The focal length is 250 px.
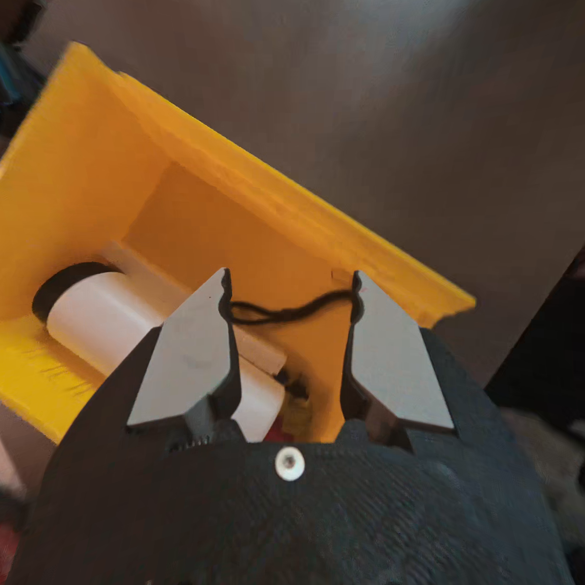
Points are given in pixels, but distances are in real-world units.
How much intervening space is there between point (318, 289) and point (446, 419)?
0.183 m

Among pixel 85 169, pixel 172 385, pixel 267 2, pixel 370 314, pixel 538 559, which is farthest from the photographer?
pixel 267 2

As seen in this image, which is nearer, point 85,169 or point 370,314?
point 370,314

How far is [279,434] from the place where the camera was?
0.738 ft

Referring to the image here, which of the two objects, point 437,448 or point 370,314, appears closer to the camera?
point 437,448

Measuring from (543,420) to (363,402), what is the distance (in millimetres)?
562

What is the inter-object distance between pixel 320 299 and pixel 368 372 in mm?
165

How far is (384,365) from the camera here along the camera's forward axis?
0.076 metres

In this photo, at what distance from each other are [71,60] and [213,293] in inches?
6.81

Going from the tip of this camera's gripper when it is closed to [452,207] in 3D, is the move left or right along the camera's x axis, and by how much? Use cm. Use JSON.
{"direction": "right", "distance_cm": 15.0}

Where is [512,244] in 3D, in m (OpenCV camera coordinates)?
(0.203, -0.044, 0.226)

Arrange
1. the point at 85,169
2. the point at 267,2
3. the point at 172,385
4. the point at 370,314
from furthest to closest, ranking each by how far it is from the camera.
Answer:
the point at 267,2 > the point at 85,169 > the point at 370,314 > the point at 172,385

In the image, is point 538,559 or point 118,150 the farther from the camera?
point 118,150

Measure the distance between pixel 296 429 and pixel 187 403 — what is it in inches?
7.49

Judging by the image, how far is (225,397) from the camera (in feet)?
0.230

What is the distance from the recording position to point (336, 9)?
0.235 metres

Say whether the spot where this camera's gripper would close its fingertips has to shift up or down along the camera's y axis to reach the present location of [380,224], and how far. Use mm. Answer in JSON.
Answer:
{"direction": "up", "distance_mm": 51}

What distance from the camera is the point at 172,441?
0.189ft

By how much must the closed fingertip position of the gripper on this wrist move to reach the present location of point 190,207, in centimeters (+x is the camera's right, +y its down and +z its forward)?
(-10.3, -7.1, 9.6)

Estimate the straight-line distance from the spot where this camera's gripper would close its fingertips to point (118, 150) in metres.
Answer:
0.177

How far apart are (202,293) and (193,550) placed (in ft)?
0.272

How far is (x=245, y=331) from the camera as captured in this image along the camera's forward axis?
9.24 inches

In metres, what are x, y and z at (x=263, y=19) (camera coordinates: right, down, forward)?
(-0.028, -0.267, 0.240)

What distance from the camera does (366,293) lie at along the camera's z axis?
0.356 feet

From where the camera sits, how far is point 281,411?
23.1 cm

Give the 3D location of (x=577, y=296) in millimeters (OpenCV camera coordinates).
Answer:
(392, 5, 338)

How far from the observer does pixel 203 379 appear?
7.1cm
